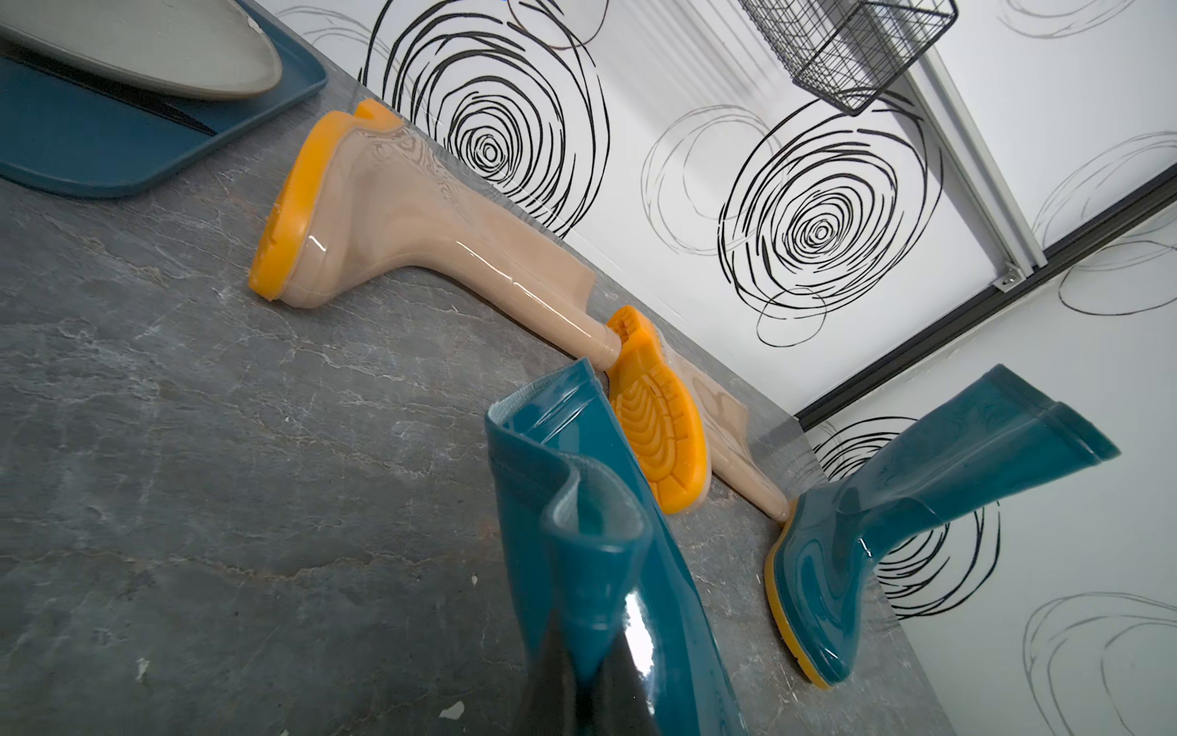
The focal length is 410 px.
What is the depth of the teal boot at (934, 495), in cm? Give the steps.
Actual size ~ 29.7 cm
Edges: (777, 625), (1051, 400)
Size in pixels = sqrt((1051 - 777)**2 + (625 - 400)**2) = 355 px
Depth = focal length * actual size / size in pixels = 410 * 29.7 / 355 = 34.3 cm
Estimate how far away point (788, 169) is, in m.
0.581
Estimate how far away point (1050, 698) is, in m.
0.481
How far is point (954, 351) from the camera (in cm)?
71.8
